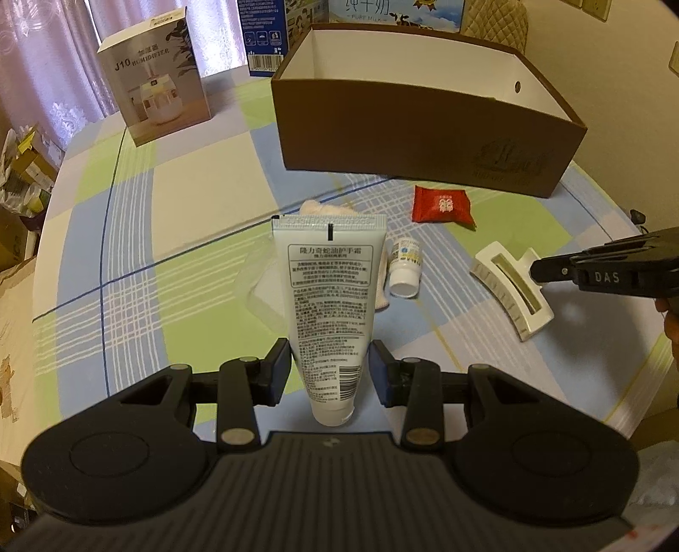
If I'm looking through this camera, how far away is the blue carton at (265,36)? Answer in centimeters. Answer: around 43.2 cm
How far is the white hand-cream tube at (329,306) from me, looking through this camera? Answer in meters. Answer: around 0.126 m
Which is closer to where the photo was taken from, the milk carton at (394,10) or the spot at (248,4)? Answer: the spot at (248,4)
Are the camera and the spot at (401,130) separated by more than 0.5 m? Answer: no
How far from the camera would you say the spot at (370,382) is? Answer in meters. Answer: around 0.226 m
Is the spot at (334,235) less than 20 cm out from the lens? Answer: yes
